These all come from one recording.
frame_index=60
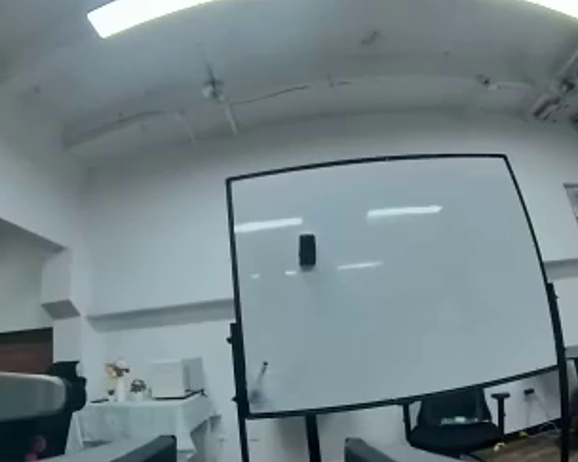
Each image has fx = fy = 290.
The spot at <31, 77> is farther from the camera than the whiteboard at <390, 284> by 3 feet.
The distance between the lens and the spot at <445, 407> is 5 feet.
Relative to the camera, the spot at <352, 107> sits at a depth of 9 feet.
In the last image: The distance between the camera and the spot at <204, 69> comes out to 8 feet.
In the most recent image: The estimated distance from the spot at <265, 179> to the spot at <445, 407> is 6 feet.
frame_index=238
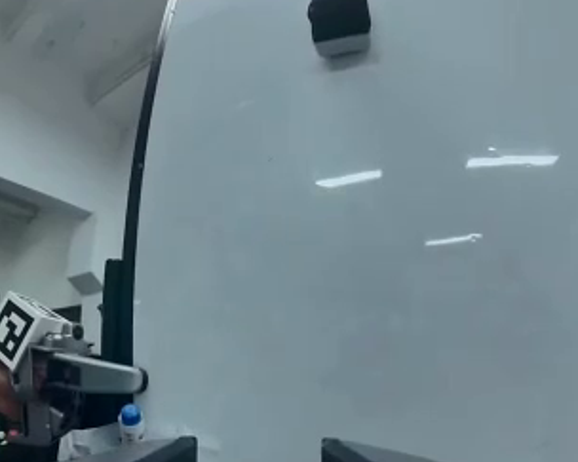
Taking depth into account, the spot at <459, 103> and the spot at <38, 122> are 9 feet apart.
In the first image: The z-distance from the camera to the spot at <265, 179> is 4 feet.
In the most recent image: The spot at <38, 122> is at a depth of 6 feet.
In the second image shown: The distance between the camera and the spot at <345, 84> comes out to 1 foot.
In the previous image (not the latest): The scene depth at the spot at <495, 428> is 4 feet.
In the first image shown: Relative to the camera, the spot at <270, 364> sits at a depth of 3 feet.
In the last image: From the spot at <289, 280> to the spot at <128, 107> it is 9 feet.
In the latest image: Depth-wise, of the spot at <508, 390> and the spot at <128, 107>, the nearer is the spot at <508, 390>.
